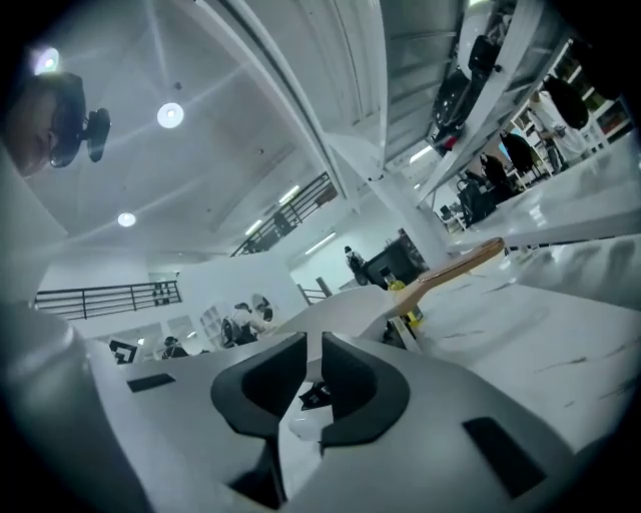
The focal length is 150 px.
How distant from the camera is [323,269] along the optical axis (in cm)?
493.7

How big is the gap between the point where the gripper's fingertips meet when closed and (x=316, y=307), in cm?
36.2

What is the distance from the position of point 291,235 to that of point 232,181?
11.146ft

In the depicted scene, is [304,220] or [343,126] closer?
[343,126]

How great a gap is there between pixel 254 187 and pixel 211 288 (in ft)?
14.966

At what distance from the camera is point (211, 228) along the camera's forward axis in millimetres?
6193

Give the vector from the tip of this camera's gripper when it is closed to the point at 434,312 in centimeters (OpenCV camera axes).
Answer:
(36.5, 12.1, 28.0)

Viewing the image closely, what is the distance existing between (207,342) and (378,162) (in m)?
4.814

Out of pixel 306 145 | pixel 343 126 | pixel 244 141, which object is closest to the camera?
pixel 343 126

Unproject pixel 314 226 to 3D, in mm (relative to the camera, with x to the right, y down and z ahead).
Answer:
(-110, -869, 4442)

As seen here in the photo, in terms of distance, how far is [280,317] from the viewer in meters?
2.613

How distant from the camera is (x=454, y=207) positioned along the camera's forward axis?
437.0 centimetres

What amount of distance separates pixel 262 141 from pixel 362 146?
15.774 ft

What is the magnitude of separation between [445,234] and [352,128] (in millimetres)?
1426

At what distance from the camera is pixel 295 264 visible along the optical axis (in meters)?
5.210

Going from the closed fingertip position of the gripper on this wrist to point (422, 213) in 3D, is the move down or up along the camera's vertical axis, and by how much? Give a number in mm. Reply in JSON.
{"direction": "up", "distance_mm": 395}

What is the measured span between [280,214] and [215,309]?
331.8 centimetres

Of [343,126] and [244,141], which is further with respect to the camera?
[244,141]

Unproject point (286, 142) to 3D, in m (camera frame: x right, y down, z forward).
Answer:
(-1.195, -4.280, 4.869)

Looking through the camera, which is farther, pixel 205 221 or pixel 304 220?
pixel 205 221

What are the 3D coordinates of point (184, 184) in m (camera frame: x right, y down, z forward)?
(-4.474, -2.386, 3.796)

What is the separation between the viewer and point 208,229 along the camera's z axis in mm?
6130

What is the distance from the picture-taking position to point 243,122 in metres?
3.398

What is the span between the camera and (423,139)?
1.070m

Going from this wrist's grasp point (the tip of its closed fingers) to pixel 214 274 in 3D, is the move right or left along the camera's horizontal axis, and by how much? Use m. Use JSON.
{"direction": "left", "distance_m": 2.482}

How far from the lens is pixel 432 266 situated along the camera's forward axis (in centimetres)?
115.2

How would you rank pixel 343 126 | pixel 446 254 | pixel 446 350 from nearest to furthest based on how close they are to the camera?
1. pixel 446 350
2. pixel 446 254
3. pixel 343 126
